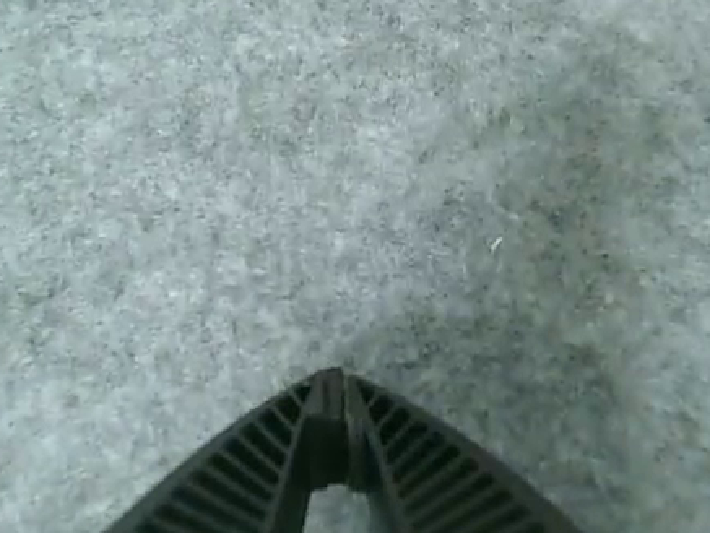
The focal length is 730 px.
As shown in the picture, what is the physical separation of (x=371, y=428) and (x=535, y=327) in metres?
0.06

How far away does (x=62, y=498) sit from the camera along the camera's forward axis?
15.6 centimetres

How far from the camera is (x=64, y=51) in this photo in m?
0.19

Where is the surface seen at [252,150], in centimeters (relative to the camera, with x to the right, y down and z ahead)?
(-2.5, -2.8, 17.7)

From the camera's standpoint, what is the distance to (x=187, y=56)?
0.19 metres

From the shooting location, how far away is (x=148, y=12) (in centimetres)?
19.1

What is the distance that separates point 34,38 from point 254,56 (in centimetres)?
5.6

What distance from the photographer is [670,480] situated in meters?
0.15

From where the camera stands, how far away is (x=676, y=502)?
149 mm

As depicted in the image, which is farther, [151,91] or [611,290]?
[151,91]

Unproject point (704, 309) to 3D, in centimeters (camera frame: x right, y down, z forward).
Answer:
(7.7, 1.0, 15.9)

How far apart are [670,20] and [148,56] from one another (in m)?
0.13

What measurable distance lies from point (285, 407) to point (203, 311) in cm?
5.2

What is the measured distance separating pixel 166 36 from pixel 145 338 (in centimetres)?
7.7

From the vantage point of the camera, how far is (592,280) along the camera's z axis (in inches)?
6.41

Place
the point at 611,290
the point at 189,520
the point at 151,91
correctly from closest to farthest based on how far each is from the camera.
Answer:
the point at 189,520 < the point at 611,290 < the point at 151,91

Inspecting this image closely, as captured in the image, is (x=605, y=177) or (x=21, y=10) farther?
(x=21, y=10)

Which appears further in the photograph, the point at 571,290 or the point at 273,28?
the point at 273,28

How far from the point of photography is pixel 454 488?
0.10 metres

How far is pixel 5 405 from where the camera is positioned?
0.16 m

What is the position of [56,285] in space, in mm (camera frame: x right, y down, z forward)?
(-68, 4, 171)

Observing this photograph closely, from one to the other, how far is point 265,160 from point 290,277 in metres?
0.03

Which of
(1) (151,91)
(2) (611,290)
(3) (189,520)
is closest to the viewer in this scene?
(3) (189,520)
